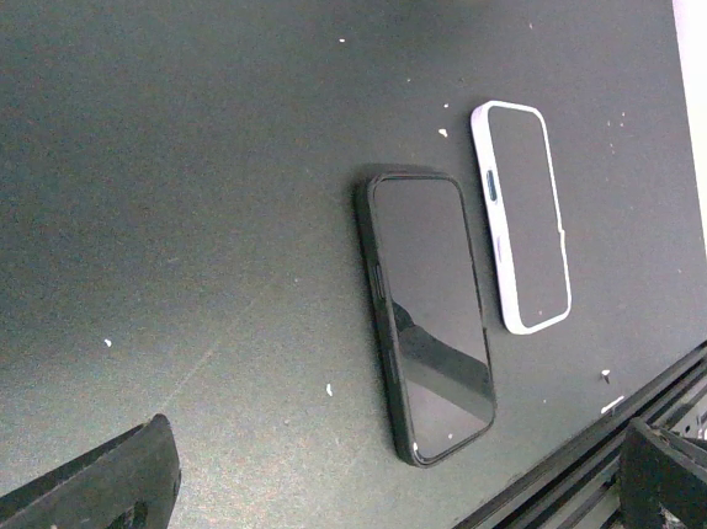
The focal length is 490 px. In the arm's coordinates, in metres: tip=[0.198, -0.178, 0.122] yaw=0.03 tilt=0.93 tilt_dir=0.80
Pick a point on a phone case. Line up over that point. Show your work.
Phone case: at (373, 258)
Spot straight below the gripper: (186, 405)
Offset right in the image ≈ 0.082 m
Offset up in the image ≈ 0.066 m
Image right, in the arm's axes = (cos(yaw), sin(yaw)) = (cos(0.03), sin(0.03)) = (1.000, 0.030)
Image up, in the arm's axes = (-sin(yaw), cos(yaw)) = (-0.030, 1.000)
Move = offset right · image right + offset up · image up = 0.082 · (1.000, 0.030) + 0.066 · (-0.030, 1.000) = (0.080, 0.068) m
Target = tip + move = (0.198, -0.178) + (0.080, 0.068) = (0.278, -0.110) m
Length of the move = √(0.080² + 0.068²) = 0.105 m
Lined up already (within 0.02 m)? 0.105 ≥ 0.02, so no
